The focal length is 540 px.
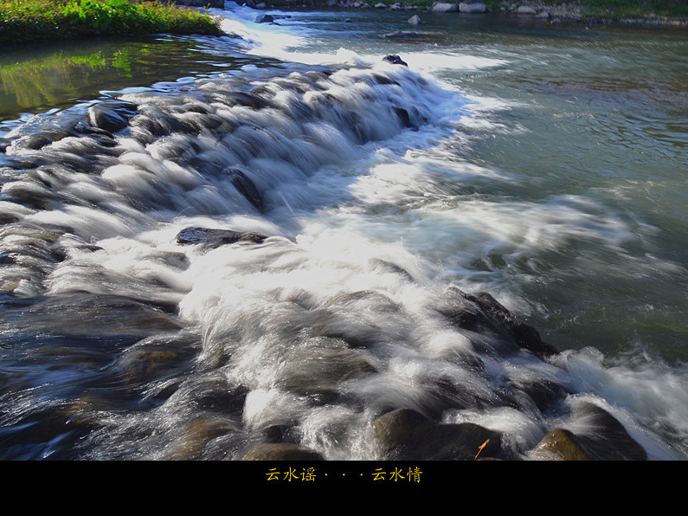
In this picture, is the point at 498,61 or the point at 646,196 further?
the point at 498,61

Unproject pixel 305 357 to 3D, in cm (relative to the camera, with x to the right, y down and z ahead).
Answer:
(-23, 61, 330)

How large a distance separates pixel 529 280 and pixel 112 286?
3710mm

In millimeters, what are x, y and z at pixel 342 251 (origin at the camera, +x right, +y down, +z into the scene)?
(-17, -65, 5406)

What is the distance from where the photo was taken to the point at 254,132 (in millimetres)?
7847

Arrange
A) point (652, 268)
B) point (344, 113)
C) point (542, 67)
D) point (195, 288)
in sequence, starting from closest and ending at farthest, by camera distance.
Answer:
point (195, 288)
point (652, 268)
point (344, 113)
point (542, 67)

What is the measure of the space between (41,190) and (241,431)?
378cm

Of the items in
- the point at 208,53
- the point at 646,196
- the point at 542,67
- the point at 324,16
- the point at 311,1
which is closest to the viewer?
the point at 646,196

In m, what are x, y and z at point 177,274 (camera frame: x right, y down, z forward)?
(-1.39, 0.13, 4.49)

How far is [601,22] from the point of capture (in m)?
30.9

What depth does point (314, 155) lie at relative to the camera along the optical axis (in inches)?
331

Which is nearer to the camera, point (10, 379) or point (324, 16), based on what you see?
point (10, 379)

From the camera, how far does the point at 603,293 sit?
4955 millimetres

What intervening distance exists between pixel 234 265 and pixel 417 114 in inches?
315

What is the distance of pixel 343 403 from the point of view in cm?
296

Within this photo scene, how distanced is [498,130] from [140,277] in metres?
8.14

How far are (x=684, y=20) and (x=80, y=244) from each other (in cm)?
3626

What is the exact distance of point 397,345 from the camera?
139 inches

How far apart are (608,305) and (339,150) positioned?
17.4 feet

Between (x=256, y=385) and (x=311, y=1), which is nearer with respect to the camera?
(x=256, y=385)

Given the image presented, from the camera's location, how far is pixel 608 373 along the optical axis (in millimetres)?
3882

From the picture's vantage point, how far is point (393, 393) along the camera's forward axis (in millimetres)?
3033

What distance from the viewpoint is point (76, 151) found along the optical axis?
6.21 m
